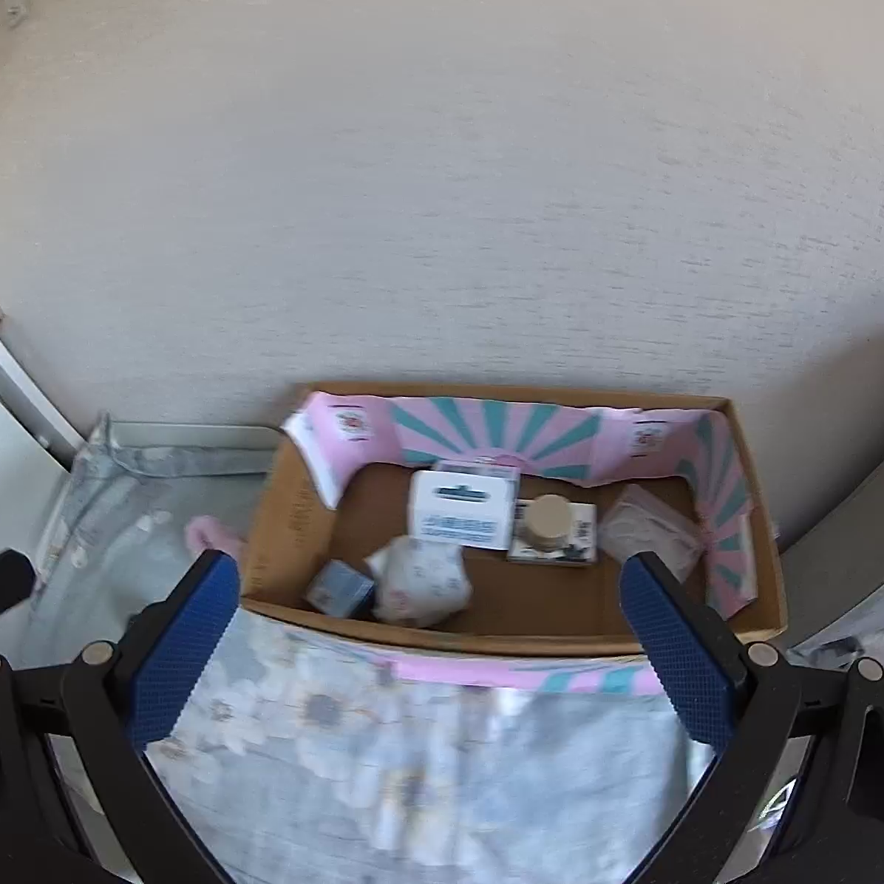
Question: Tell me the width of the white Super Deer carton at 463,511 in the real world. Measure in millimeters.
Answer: 67 mm

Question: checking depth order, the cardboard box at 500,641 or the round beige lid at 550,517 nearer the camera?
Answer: the cardboard box

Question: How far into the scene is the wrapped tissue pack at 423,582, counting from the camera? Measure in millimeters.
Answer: 283 mm

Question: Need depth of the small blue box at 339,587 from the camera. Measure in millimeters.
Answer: 295 mm

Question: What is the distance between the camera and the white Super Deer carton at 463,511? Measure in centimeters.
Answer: 28.0 cm

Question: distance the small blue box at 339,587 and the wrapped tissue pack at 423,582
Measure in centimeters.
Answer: 5.9 cm

